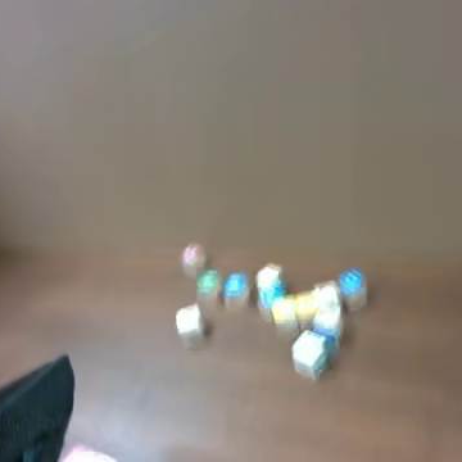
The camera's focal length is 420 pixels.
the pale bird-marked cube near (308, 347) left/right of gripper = right
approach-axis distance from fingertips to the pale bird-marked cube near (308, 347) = 325 millimetres
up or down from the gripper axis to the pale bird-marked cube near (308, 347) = down
